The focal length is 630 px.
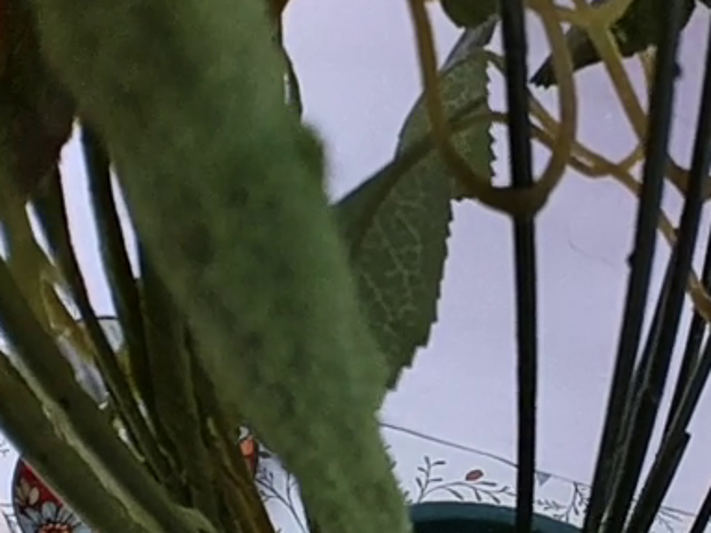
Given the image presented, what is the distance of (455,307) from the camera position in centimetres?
32.0

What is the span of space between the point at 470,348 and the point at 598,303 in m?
0.078

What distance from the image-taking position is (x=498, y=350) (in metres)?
0.320

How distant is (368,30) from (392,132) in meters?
0.049

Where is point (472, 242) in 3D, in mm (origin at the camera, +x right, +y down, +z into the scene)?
(55, -11, 294)

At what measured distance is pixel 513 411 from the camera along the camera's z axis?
337 millimetres

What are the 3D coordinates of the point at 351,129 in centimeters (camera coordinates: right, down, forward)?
(-0.2, -6.5, 29.8)

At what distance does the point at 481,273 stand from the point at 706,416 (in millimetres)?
136

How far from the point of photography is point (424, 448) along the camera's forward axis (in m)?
0.373

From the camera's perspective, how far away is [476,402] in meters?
0.346

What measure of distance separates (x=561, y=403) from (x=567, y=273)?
8.1 cm

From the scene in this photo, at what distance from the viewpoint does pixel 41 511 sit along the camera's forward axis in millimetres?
327

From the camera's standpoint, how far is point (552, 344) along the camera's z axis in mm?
300

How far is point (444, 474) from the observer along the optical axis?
35.5 cm

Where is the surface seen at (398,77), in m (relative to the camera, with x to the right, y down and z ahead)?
(0.018, -0.084, 0.272)

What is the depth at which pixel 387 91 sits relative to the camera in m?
0.278
